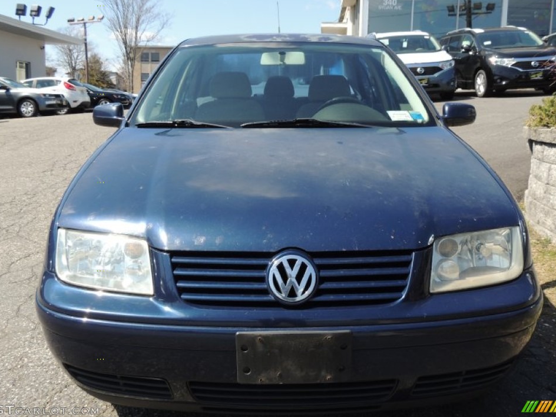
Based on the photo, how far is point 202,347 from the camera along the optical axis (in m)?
1.79

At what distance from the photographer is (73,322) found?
189 centimetres

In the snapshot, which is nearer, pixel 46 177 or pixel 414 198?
pixel 414 198

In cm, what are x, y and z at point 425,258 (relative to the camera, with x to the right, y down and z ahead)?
(51, 17, 191)

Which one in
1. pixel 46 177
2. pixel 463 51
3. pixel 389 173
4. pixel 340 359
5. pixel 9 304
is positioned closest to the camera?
pixel 340 359

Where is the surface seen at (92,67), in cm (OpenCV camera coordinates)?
(-1811, -1379, 5447)

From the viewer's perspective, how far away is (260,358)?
1786mm

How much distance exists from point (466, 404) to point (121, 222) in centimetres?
167

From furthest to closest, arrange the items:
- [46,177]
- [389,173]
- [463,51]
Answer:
[463,51] > [46,177] > [389,173]

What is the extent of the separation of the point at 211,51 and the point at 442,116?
1464 millimetres

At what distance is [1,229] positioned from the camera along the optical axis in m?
4.96

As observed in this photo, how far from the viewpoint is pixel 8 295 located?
3.57m

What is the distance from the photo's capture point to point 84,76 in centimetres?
5183

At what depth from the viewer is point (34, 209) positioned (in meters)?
5.57

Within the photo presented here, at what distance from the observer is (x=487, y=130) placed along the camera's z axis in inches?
352

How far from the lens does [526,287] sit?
78.5 inches

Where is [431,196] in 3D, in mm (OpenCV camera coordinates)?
(580, -46, 2104)

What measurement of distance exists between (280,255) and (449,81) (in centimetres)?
1263

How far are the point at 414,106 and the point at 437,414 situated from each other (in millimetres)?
1644

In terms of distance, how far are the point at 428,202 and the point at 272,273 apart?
2.18ft

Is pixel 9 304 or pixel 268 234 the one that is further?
pixel 9 304

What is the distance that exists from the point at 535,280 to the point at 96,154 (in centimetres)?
195
